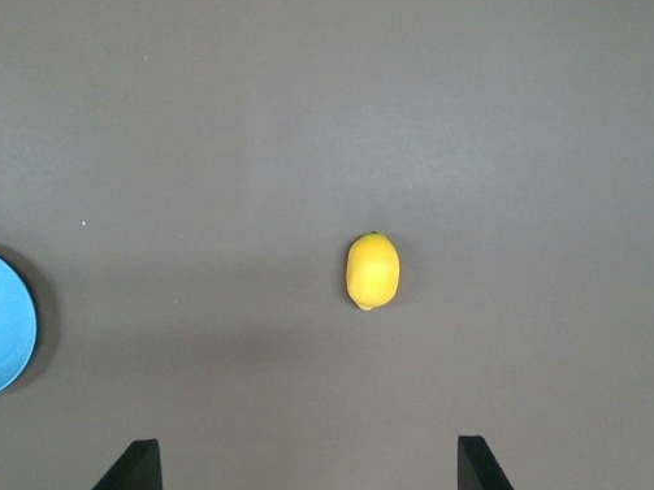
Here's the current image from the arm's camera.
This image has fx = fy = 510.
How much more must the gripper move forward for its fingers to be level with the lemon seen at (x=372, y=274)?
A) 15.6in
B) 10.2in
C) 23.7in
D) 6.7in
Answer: A
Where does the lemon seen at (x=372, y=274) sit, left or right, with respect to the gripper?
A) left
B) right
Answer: B
